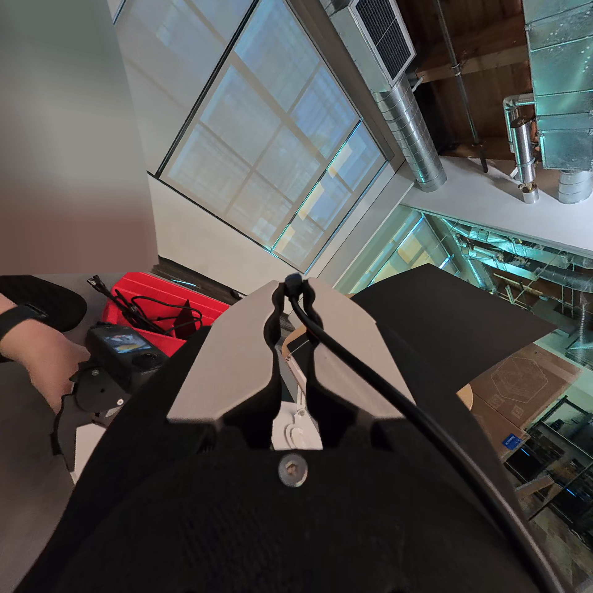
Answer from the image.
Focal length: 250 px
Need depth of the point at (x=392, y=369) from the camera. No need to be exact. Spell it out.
Seventy-seven millimetres
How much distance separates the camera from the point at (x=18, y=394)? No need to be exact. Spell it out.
Three hundred ten millimetres
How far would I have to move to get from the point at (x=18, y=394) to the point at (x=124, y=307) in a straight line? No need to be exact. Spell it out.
One hundred ninety-four millimetres
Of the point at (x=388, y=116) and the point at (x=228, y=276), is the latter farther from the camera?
Yes
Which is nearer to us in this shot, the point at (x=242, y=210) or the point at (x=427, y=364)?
The point at (x=427, y=364)
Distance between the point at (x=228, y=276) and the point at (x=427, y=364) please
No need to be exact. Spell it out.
Three thousand three hundred seventy-four millimetres
